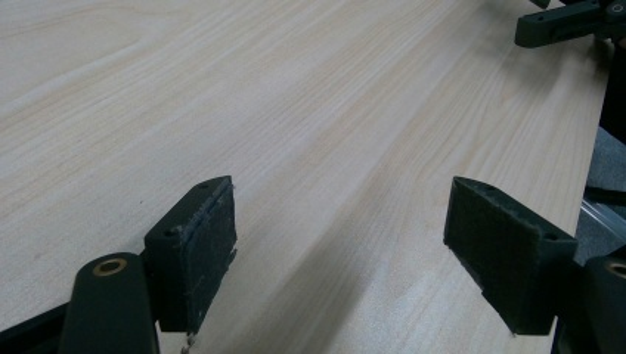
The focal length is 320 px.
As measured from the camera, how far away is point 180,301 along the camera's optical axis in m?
0.068

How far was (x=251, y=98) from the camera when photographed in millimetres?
155

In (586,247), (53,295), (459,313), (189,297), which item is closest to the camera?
(189,297)

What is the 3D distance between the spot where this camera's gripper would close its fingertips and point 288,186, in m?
0.031

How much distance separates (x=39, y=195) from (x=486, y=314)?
0.177m

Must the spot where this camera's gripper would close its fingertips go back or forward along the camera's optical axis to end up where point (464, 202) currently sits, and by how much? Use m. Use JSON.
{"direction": "back", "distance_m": 0.024}

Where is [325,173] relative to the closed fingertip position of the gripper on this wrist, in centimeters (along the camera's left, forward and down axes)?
(0.4, 3.2, -0.9)

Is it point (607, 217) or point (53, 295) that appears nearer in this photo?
point (53, 295)

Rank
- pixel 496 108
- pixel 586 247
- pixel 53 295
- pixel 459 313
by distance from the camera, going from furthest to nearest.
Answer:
1. pixel 586 247
2. pixel 496 108
3. pixel 459 313
4. pixel 53 295

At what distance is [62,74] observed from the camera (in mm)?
133

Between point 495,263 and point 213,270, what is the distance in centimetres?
6.9

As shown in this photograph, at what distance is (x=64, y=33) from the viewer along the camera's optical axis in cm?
14.3

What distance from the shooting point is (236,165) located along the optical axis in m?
0.136

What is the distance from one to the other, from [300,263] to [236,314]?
2.9cm

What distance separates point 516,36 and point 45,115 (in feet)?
0.874

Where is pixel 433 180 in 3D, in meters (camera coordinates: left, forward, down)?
(-0.061, 0.161, 0.002)

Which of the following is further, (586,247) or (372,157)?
(586,247)

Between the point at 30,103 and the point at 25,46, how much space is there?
3.1 cm

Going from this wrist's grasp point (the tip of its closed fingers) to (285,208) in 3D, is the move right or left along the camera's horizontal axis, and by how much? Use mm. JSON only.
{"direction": "left", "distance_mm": 21}

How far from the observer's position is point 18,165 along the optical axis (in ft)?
0.369

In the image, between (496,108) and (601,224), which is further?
(601,224)

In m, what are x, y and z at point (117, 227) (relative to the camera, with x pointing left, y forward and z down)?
(0.069, 0.112, 0.018)

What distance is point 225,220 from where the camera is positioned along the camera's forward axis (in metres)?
0.090

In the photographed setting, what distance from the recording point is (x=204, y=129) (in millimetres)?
140

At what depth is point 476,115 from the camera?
0.196 meters

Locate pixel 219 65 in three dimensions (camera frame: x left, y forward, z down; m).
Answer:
(0.047, 0.159, -0.056)

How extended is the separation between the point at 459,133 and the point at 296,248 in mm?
121
